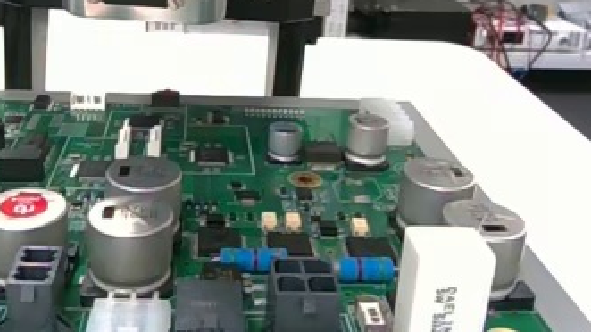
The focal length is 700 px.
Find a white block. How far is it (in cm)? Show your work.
Pixel: (445, 291)
Opposite edges: (395, 294), (488, 307)
Apparent size = √((488 − 395)² + (307 − 294)²) = 94 px
Physical size ≈ 1.9 cm
Distance = focal length × physical size ÷ apparent size = 700 × 1.9 ÷ 94 = 14.1 cm
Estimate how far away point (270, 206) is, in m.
0.21
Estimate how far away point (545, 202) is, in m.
0.51
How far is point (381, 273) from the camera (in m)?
0.17
